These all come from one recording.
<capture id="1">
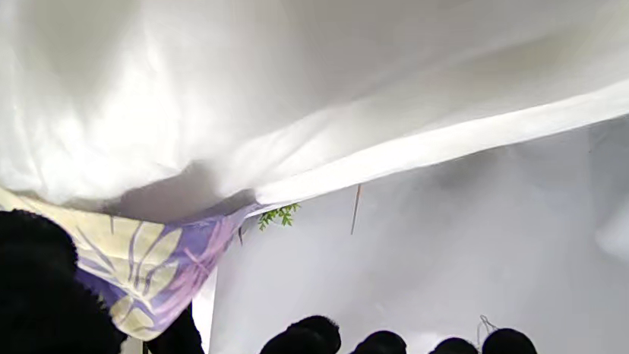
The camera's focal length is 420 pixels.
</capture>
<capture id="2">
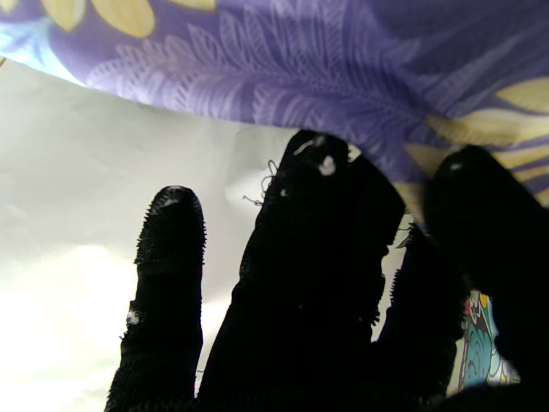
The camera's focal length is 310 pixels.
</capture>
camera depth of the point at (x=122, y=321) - 51 centimeters
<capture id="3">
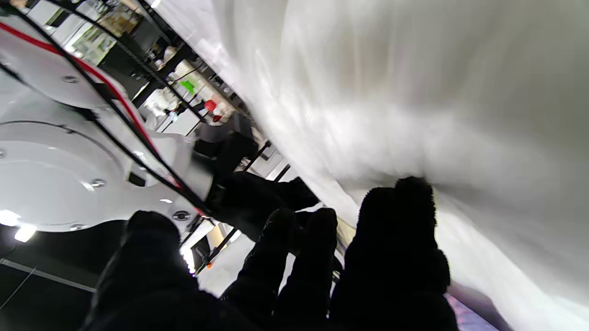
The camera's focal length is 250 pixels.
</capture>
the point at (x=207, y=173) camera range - 21 centimeters
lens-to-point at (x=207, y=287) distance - 95 centimeters
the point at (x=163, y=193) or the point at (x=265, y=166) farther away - the point at (x=265, y=166)
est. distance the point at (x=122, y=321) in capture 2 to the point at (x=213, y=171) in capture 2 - 30 centimeters
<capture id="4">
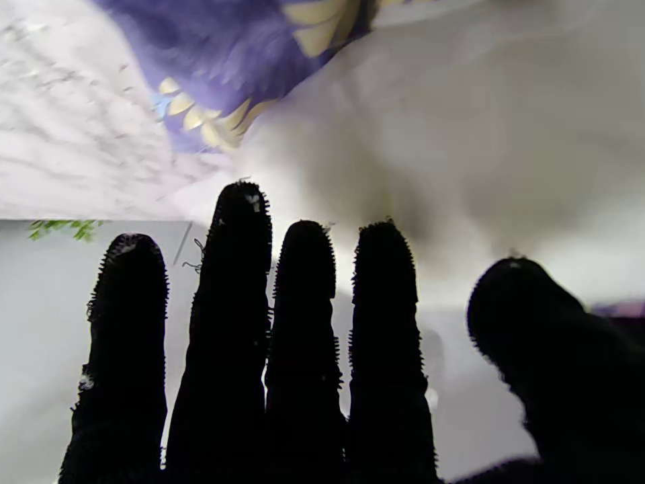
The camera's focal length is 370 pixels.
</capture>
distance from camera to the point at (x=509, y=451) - 76 centimeters
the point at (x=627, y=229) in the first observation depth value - 56 centimeters
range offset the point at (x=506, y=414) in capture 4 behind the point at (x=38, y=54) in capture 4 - 62 centimeters
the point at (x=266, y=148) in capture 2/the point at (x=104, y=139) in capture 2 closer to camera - the point at (x=104, y=139) in capture 2
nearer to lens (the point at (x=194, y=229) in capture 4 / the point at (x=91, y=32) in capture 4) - the point at (x=91, y=32) in capture 4
